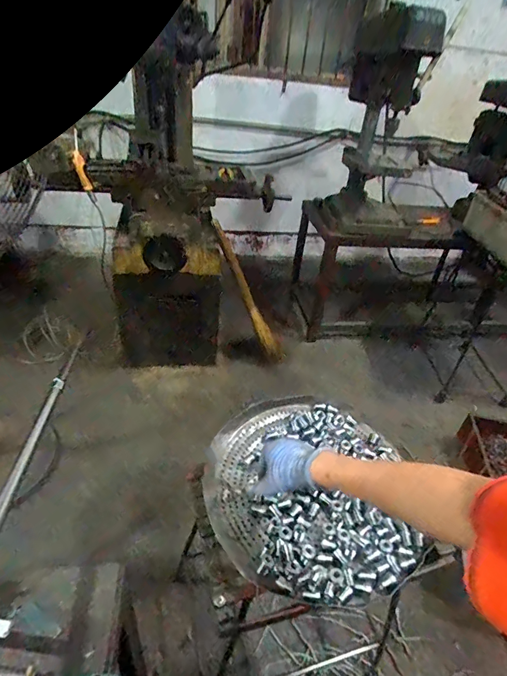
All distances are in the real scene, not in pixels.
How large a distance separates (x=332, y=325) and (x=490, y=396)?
86.3 cm

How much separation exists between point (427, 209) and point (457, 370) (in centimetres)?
100.1

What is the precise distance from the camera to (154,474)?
5.315 feet

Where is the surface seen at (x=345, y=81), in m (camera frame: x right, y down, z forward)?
(0.462, -1.293, 2.007)

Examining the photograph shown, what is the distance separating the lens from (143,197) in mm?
1546

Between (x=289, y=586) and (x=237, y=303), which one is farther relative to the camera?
(x=237, y=303)

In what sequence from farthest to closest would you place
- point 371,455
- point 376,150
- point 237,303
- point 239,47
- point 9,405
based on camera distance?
point 239,47 > point 376,150 > point 237,303 > point 9,405 > point 371,455

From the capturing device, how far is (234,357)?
2002 mm

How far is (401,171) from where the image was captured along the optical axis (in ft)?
6.714

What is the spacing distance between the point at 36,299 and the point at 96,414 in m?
0.820

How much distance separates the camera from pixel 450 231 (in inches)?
78.09

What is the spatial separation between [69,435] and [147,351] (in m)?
0.565

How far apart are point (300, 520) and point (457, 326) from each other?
6.062ft

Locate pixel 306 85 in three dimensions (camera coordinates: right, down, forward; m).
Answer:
(0.292, -1.392, 2.196)

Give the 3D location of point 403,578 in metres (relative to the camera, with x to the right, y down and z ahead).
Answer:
(0.224, 0.358, 0.594)

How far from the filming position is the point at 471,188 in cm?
219.4

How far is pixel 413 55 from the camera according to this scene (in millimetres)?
1552

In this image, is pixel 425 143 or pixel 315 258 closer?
pixel 425 143

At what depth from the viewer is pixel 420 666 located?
1.057 metres

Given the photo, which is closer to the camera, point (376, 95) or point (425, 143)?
point (376, 95)

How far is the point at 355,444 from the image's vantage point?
2.541 feet

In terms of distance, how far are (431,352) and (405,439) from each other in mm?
456

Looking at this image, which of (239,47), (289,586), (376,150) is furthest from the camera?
(239,47)
